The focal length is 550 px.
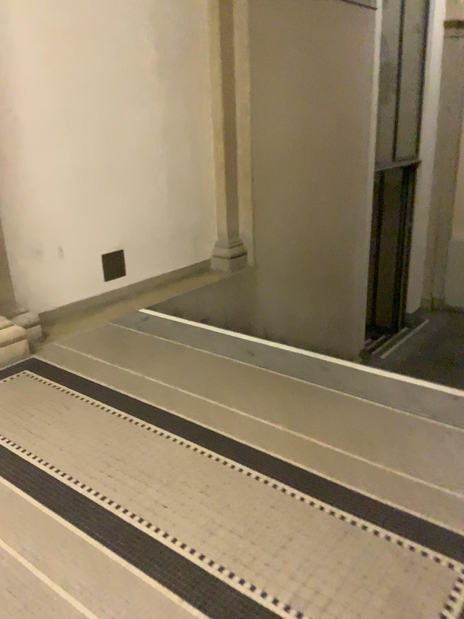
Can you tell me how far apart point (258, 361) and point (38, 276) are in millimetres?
1613

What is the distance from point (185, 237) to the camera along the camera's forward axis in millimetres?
4687

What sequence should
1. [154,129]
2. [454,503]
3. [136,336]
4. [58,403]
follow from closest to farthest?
[454,503] < [58,403] < [136,336] < [154,129]

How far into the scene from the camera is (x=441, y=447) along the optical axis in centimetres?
223

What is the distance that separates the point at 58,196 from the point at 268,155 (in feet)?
6.68

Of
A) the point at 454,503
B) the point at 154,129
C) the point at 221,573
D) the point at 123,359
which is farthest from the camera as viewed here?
the point at 154,129

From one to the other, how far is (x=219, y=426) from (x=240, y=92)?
3.13 meters

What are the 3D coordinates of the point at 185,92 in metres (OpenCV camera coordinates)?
(-0.37, -1.73, 4.35)

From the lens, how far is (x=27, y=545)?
1.79 meters

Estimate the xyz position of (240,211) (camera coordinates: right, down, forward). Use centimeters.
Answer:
(7, -87, 485)

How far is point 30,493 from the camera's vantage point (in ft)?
6.69

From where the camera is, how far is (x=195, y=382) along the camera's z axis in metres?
2.85

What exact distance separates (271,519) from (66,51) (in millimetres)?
3085

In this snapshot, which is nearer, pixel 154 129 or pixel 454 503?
pixel 454 503

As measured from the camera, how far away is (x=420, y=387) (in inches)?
105

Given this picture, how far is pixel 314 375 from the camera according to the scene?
2890mm

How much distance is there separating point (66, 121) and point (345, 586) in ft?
10.4

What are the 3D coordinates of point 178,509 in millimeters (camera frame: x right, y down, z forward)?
(-190, 703, 1931)

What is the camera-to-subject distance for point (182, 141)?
444cm

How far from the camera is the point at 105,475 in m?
2.13

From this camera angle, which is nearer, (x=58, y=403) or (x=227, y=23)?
(x=58, y=403)

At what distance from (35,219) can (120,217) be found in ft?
2.38

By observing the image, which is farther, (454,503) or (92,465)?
(92,465)
